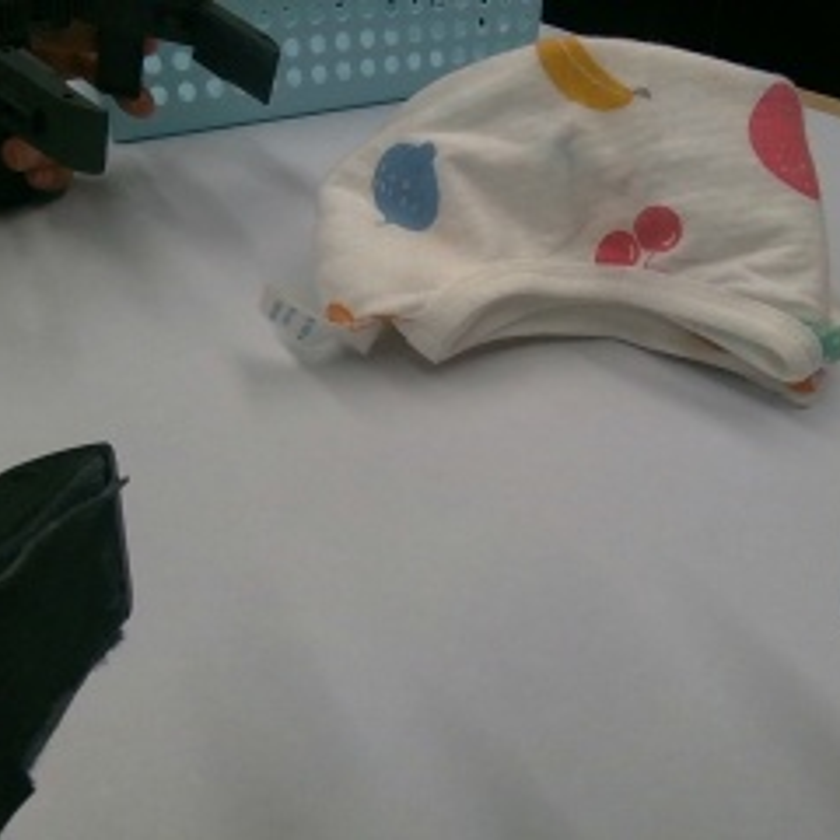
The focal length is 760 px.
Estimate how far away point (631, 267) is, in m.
0.232
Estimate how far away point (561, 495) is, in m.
0.196
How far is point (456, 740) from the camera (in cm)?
14.4
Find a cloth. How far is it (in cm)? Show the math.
Position in the image: (593, 211)
Edge pixels: (321, 189), (824, 228)
Span in the image = √((824 - 321)² + (228 - 189)²) = 505 px
Physical span ≈ 15.6 cm
Depth = focal length · physical span / span in the image = 760 · 15.6 / 505 = 23.5 cm
